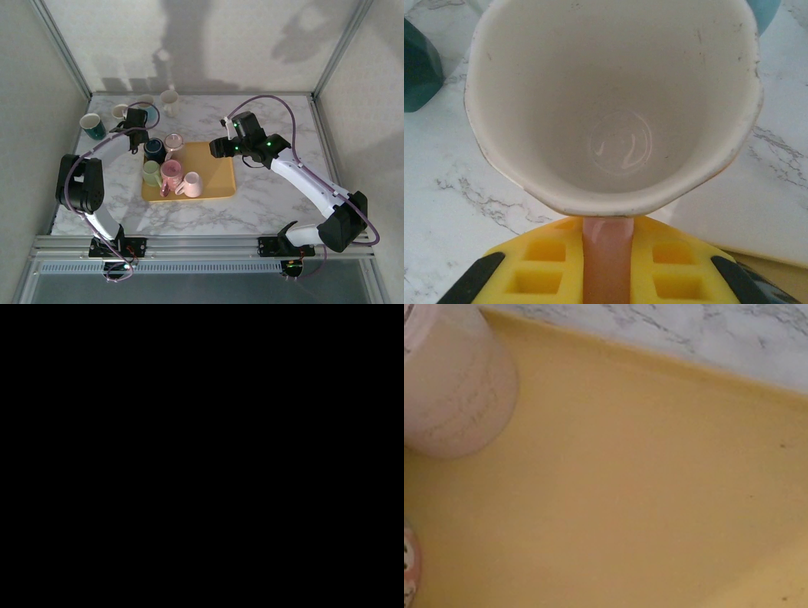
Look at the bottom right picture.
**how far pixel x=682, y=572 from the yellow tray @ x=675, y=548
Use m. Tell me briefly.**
About 0.013 metres, straight-line.

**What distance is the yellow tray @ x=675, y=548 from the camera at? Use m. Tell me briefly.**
0.301 metres from the camera.

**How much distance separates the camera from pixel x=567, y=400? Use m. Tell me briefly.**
Looks like 0.335 metres.

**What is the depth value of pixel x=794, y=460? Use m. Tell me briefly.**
Depth: 0.305 metres.

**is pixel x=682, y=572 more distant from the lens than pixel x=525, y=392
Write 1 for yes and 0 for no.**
0

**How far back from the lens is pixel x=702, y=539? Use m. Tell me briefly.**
Estimated at 0.300 metres.

